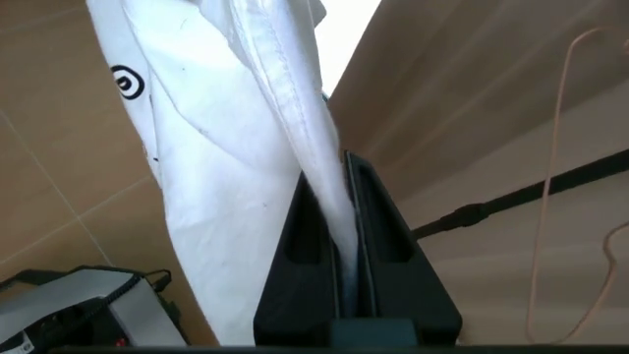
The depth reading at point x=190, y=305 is 1081 mm.
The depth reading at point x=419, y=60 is 717 mm.
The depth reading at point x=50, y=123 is 1134 mm.
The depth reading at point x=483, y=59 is 578 mm.
